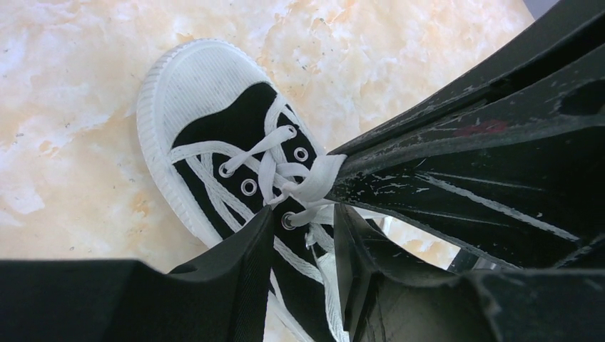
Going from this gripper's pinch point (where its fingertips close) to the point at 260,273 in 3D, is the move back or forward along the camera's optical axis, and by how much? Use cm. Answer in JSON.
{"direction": "back", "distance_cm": 6.0}

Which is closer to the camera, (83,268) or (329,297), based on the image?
(83,268)

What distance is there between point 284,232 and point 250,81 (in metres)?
0.092

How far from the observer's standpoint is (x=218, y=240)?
171 mm

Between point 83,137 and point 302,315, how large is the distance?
164 mm

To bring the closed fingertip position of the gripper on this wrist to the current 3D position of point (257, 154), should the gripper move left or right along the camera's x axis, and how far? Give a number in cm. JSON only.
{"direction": "left", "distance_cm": 2.8}

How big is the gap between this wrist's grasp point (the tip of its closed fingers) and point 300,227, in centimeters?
1.2

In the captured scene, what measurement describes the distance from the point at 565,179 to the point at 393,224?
18.4 centimetres

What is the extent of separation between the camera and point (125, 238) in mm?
182

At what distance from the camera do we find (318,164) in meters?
0.117

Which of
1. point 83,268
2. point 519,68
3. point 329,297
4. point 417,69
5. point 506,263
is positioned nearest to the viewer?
point 83,268

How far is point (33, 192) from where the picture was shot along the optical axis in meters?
0.168

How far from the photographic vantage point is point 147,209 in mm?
189

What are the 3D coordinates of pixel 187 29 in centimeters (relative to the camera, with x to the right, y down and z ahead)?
(-8.6, -10.1, 21.8)

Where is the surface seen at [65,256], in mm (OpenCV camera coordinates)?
(-134, 48, 169)

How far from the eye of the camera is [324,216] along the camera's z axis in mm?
158

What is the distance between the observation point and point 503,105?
0.253 feet

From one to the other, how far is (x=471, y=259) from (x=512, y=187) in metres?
0.247

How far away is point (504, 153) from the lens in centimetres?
8.5

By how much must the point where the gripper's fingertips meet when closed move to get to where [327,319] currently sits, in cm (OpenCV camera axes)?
(1.0, 5.3, 0.1)

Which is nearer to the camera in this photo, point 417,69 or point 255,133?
point 255,133

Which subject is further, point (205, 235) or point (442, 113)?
point (205, 235)

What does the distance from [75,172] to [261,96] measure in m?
0.116

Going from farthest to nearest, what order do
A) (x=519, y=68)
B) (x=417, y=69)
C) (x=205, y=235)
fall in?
(x=417, y=69) → (x=205, y=235) → (x=519, y=68)

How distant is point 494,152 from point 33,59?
23.9 centimetres

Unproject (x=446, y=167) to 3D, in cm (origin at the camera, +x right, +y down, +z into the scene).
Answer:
(4.3, -0.1, 9.4)

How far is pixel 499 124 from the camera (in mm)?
75
